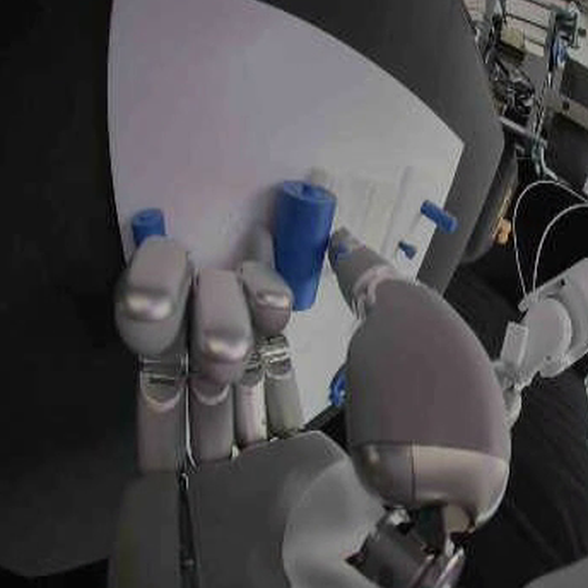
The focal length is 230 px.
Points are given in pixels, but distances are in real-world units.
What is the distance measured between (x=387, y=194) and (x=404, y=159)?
32 mm

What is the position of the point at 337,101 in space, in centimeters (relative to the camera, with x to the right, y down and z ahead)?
(2.5, -9.3, 11.9)

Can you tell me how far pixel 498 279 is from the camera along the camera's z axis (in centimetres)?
209.5

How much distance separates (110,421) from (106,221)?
0.386 feet

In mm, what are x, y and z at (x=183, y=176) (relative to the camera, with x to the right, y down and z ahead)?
(-50, -43, 93)

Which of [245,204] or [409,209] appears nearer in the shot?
[245,204]

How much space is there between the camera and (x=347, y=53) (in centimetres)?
10.5

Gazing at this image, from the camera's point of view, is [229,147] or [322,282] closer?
[229,147]

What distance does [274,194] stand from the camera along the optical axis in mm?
127

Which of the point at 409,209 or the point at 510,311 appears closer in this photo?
the point at 409,209

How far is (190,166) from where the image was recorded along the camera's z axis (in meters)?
0.093

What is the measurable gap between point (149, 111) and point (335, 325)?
8.69 inches

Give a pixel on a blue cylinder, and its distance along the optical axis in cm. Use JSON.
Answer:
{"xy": [305, 240], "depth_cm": 11.9}

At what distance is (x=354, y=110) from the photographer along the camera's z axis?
0.128 meters

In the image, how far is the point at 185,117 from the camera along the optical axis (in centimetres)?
8.1

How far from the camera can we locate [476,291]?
1860mm

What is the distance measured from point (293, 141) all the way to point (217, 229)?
2.22 inches

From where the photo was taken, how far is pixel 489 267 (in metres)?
2.176
